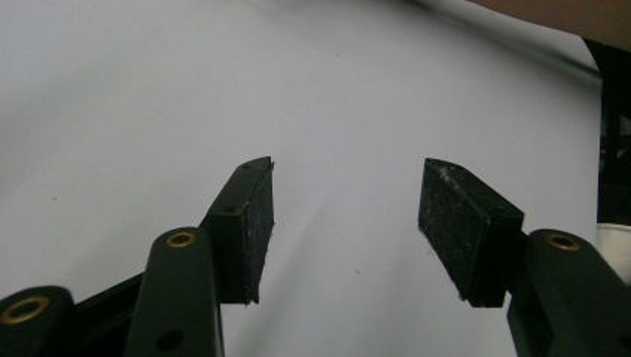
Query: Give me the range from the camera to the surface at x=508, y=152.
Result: 243 millimetres.
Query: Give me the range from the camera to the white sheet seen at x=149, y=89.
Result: 199 millimetres.
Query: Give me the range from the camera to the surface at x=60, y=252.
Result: 147 millimetres.
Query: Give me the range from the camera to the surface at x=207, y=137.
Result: 192 millimetres.
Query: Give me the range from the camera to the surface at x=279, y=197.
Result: 184 millimetres.
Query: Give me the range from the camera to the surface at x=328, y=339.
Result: 155 millimetres.
